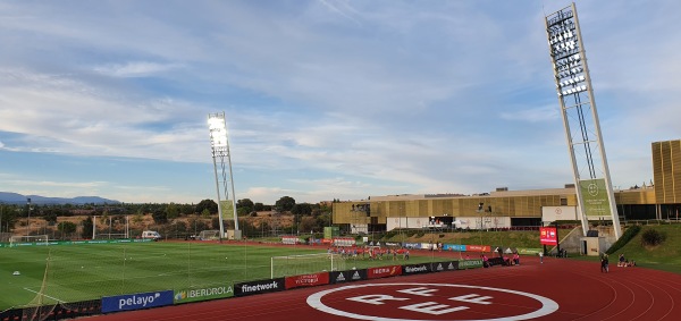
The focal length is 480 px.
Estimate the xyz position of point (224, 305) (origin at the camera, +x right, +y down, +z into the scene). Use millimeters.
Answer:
(-6813, 8508, 28375)

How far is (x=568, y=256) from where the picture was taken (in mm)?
59312

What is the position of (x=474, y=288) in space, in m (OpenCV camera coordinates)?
(9.40, 8.97, 33.88)

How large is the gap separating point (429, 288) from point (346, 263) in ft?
59.7

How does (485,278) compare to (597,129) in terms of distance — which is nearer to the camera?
(485,278)

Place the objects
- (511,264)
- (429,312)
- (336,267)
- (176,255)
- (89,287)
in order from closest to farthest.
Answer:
(429,312), (89,287), (336,267), (511,264), (176,255)

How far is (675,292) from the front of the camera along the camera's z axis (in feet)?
105

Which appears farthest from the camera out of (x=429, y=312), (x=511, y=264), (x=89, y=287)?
(x=511, y=264)

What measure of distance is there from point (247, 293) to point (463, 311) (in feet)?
45.9

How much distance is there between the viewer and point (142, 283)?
3819cm

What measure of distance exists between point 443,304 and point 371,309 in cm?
432

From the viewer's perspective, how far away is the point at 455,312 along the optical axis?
2547 centimetres

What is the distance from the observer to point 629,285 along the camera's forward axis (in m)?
35.2

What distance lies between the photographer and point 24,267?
2030 inches

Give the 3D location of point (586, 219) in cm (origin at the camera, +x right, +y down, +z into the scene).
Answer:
(3098, 744, 6109)

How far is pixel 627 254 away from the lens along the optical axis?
56.2 m

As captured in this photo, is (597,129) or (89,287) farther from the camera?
(597,129)

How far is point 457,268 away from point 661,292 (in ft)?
56.4

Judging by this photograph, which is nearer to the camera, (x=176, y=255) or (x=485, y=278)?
(x=485, y=278)

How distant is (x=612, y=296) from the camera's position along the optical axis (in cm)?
3016

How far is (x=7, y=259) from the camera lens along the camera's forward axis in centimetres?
6044

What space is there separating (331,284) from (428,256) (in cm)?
2944

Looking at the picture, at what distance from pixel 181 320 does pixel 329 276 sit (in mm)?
14262
